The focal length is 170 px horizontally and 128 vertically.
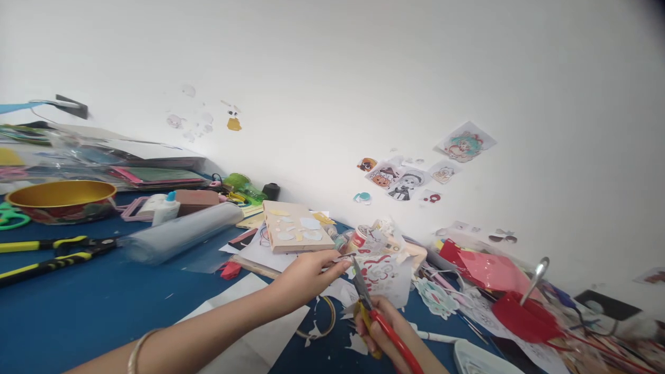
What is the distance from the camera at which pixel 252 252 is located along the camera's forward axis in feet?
1.125

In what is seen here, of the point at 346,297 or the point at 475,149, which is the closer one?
the point at 346,297

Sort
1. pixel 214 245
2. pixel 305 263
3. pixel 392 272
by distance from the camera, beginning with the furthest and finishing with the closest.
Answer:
pixel 214 245
pixel 392 272
pixel 305 263

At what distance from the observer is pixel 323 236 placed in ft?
1.346

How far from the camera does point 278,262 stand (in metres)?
0.339

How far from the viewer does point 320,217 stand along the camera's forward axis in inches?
23.94

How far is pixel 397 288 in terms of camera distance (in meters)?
0.276

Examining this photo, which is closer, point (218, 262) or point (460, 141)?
point (218, 262)

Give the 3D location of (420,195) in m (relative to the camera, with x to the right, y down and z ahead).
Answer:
(0.326, 0.042, 0.607)

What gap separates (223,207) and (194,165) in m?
0.478

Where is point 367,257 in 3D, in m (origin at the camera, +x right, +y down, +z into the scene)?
(0.053, 0.139, 0.251)

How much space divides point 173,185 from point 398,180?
29.25 inches

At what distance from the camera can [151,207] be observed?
42.1cm

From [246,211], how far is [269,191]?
12.7 centimetres

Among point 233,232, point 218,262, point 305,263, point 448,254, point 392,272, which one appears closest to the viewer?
point 305,263

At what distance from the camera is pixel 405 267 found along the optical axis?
267 millimetres

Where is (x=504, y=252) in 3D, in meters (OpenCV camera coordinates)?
(0.649, 0.328, 0.609)

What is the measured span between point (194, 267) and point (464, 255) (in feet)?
2.569

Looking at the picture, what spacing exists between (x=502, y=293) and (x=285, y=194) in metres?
0.850

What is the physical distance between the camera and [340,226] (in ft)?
2.206

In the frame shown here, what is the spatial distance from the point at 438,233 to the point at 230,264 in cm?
67.4

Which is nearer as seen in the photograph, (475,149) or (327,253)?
(327,253)

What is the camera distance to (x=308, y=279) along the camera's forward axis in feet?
0.685
